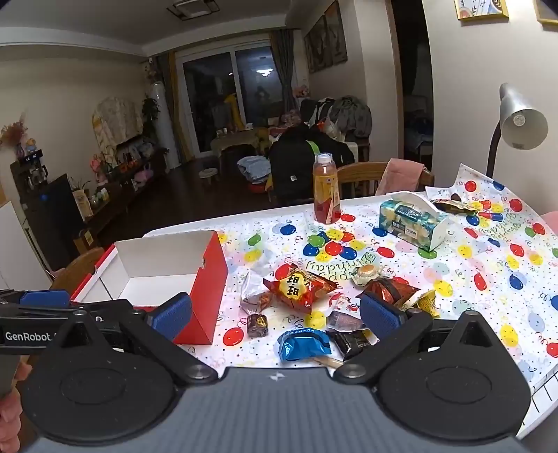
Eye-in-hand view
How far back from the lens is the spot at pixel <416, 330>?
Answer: about 0.07 m
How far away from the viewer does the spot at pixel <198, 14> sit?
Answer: about 2.69 m
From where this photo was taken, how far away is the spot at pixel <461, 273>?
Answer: about 0.44 m
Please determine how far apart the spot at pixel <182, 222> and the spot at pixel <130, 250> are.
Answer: about 2.07 m
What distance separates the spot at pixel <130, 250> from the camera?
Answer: about 0.56 m
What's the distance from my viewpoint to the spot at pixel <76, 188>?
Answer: about 2.32 m
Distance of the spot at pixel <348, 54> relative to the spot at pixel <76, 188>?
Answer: about 3.22 m
